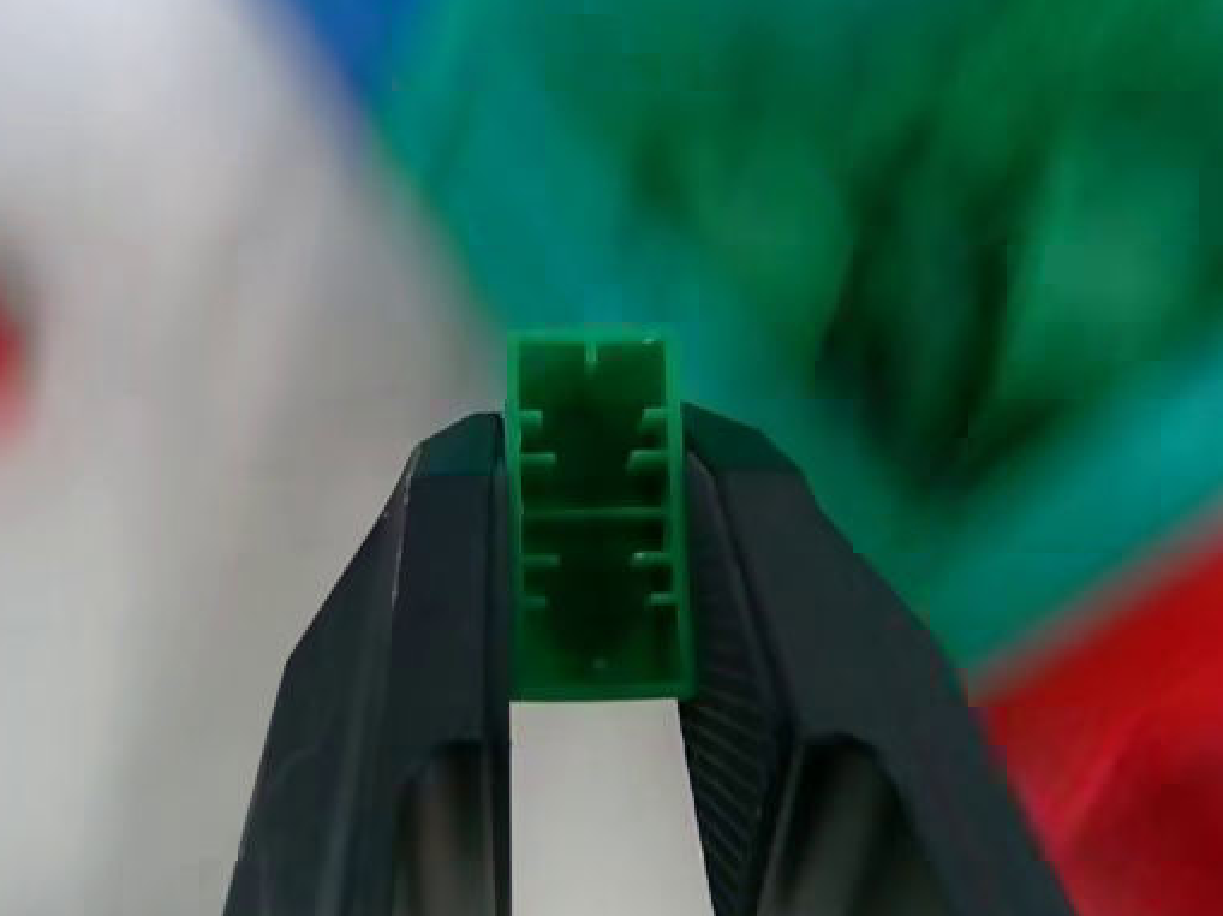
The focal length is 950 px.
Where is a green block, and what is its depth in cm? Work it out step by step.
Location: (597, 518)
Edge pixels: (594, 331), (602, 699)
Span in the image = sqrt((602 - 594)**2 + (699 - 331)**2) = 368 px
Actual span ~ 3.4 cm
Depth = focal length * actual span / span in the image = 950 * 3.4 / 368 = 8.8 cm
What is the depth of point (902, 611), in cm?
6.4
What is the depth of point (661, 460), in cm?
8.6
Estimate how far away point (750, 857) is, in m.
0.06
